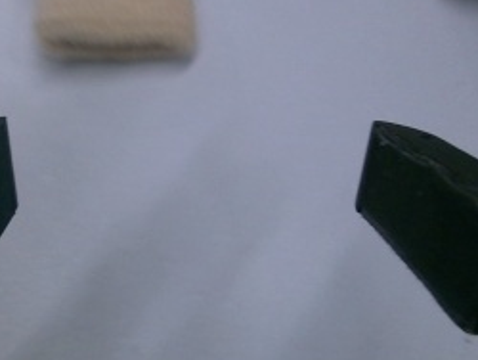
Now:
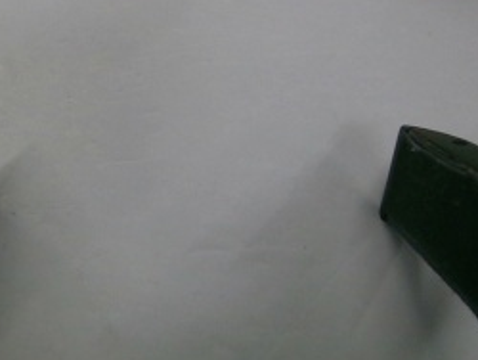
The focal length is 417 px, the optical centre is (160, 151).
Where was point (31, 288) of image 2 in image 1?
[83, 327]
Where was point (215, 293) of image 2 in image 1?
[199, 325]
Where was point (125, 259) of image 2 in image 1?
[141, 305]
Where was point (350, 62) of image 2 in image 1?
[285, 159]
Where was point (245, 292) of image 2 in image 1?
[218, 322]
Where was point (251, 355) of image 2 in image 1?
out of view
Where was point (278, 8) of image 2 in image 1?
[235, 122]
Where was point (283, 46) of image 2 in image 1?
[239, 150]
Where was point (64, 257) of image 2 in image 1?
[102, 306]
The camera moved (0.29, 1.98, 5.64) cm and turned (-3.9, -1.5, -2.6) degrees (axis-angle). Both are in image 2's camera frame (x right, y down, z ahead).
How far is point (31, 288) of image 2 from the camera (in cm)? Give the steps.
Same point in image 1: (83, 327)
Lens distortion: small
Corrected for the turn = (83, 327) rotated by (3.9, 1.5, 2.6) degrees = (89, 290)
Parallax in x = 89 - 31 = 58 px
Pixels from centre = 89 - 160 = -71 px
Depth = (focal length * move right - pixels from centre * move ahead) / parallax = (417 * 0.29 - (-71) * 5.64) / 58 = (120.93 - (-400.44)) / 58 = 521.37 / 58 = 9.0 cm
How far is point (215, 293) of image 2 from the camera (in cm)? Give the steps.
Same point in image 1: (199, 325)
Lens distortion: small
Corrected for the turn = (199, 325) rotated by (3.9, 1.5, 2.6) degrees = (202, 295)
Parallax in x = 202 - 215 = -13 px
Pixels from centre = 202 - 160 = 42 px
Depth = (focal length * move right - pixels from centre * move ahead) / parallax = (417 * 0.29 - 42 * 5.64) / (-13) = (120.93 - 236.88) / (-13) = -115.95 / (-13) = 8.9 cm
